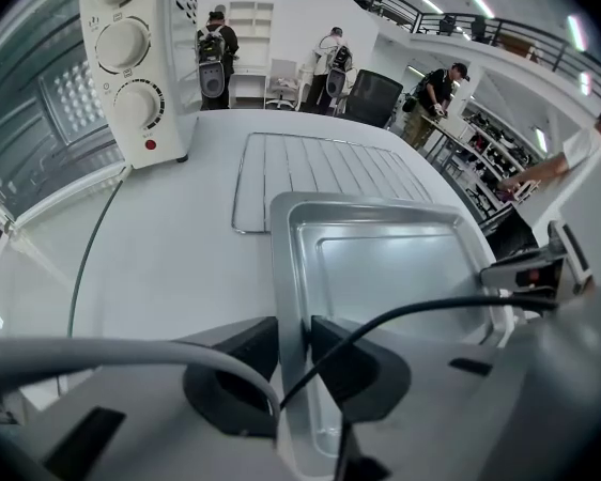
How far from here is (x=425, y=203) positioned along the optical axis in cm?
18.0

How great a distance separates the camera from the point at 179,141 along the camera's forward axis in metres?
0.132

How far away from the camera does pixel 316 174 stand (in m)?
0.202

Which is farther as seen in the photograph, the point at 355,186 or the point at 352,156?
the point at 352,156

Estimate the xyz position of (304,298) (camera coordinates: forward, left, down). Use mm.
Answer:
(129, -3, 48)

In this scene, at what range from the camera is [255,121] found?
10.87 inches

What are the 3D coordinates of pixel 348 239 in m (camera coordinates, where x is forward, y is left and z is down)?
(0.154, -0.046, 0.000)

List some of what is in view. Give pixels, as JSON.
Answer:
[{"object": "black cable", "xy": [407, 309]}]

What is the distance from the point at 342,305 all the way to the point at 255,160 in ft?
0.658

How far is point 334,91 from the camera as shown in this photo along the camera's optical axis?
1926 mm

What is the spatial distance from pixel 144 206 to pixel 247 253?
13.4cm

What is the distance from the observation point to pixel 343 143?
10.89 inches

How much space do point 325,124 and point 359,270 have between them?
34.6 cm

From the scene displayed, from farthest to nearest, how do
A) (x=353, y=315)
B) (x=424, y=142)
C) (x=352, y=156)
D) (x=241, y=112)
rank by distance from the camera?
(x=424, y=142), (x=241, y=112), (x=352, y=156), (x=353, y=315)

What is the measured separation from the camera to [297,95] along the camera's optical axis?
2272mm

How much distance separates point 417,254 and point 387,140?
0.351m

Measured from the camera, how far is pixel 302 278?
13.5 cm

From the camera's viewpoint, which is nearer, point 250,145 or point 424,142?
point 250,145
